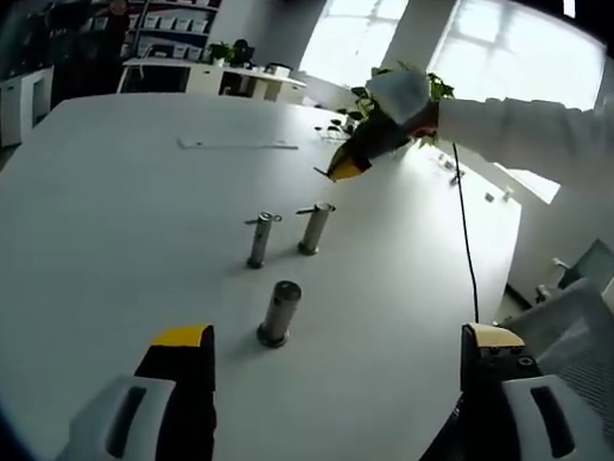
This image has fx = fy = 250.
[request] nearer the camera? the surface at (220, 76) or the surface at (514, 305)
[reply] surface at (514, 305)
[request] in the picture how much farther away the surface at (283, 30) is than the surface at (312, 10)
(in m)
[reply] 0.64
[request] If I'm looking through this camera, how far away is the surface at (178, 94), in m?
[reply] 0.79
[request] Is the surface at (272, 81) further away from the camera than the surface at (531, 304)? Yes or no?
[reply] Yes.
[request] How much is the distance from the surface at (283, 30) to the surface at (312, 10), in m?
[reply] 0.86
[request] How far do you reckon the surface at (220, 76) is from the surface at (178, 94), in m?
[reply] 2.01
